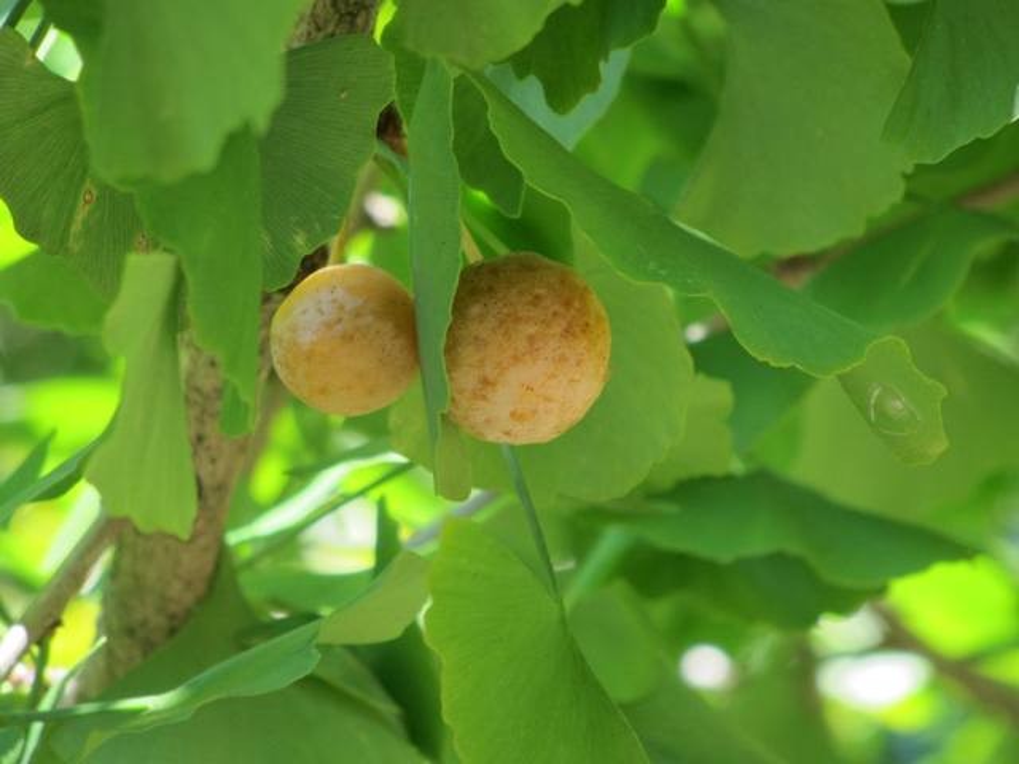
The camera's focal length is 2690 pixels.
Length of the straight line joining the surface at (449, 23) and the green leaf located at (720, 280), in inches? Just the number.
1.9

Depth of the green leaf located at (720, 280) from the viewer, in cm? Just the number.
35.4

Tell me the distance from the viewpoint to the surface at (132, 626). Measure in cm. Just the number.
47.1

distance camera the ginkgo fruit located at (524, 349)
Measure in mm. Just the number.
364

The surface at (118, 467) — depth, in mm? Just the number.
341

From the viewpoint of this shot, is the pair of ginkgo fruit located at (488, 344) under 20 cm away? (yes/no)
no

